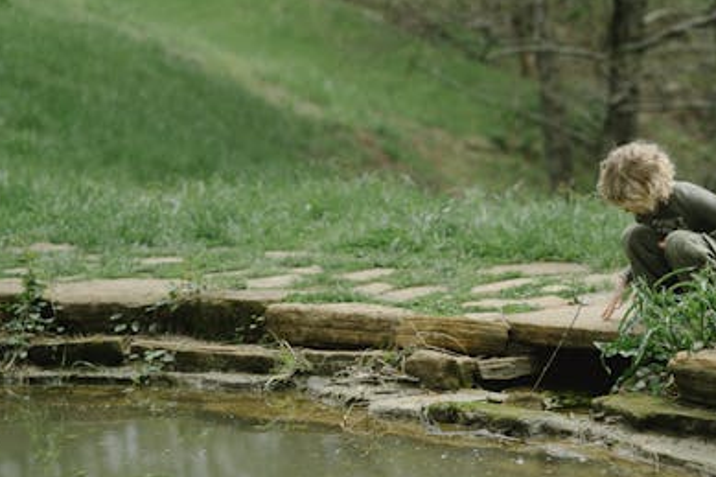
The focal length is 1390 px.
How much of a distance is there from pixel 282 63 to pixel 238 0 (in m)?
2.64

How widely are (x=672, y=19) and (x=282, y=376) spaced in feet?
37.9

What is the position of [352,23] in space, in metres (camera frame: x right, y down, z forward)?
(-0.09, -3.38, 21.90)

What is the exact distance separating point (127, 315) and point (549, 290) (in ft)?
6.71

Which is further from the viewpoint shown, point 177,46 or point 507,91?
point 507,91

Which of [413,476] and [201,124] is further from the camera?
[201,124]

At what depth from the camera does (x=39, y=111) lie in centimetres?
1403

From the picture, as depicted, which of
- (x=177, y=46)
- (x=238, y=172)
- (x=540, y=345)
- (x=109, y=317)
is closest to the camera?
(x=540, y=345)

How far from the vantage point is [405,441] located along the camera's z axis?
5357 millimetres

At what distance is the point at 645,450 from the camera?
4.88 m

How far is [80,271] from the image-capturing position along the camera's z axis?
763 cm

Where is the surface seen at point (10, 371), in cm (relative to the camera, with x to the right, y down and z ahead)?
(-163, 62, 675)

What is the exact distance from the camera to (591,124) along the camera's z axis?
15925 millimetres

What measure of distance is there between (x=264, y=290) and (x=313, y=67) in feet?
44.1

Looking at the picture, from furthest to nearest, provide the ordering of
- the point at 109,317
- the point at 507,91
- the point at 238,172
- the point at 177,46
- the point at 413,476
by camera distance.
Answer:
the point at 507,91 > the point at 177,46 > the point at 238,172 > the point at 109,317 > the point at 413,476

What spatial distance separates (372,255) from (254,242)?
3.18 ft

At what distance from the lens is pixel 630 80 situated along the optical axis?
44.0 ft

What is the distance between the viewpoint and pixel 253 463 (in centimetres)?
519

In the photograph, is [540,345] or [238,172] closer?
[540,345]

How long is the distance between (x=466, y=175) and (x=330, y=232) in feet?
32.9

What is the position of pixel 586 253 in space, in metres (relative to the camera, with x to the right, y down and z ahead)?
(1.21, 0.08, 7.37)

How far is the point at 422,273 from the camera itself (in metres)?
7.17

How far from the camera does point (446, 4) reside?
16.1 metres
